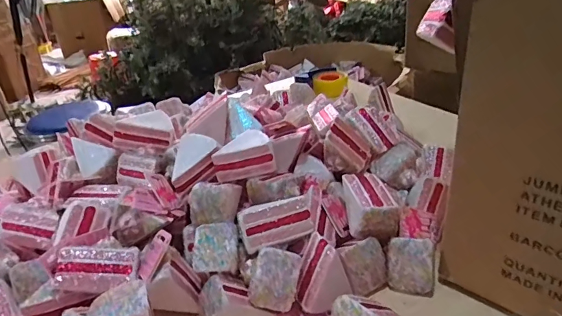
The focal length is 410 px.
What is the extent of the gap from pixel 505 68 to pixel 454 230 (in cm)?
23.0

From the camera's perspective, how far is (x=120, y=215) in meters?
0.550

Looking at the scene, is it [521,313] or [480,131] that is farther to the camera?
[521,313]

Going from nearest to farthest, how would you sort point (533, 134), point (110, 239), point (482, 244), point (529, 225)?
point (533, 134)
point (529, 225)
point (482, 244)
point (110, 239)

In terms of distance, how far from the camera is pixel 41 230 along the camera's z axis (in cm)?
57.4

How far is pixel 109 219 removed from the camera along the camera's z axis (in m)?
0.548

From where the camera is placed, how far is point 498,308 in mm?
490

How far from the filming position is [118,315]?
423mm

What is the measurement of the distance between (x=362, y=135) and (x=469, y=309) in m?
0.303

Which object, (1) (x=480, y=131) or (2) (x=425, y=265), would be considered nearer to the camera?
(1) (x=480, y=131)

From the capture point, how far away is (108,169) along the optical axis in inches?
25.79

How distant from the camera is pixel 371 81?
2.336 metres

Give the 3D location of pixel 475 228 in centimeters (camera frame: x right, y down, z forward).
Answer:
(22.1, 8.1, 46.7)

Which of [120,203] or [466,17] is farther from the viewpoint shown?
[120,203]

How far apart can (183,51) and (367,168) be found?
232.6 cm

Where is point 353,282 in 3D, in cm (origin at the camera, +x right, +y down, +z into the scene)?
(9.0, 15.4, 51.1)

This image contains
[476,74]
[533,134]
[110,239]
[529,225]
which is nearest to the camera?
[533,134]

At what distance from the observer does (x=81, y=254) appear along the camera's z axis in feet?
1.607

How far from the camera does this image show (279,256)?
48.7 centimetres

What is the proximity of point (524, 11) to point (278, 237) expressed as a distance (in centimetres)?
34.9

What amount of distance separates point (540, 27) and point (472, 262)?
0.309 meters

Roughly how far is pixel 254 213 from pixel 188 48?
2.515 metres

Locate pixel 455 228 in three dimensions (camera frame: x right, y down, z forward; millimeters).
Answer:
(207, 83, 487)
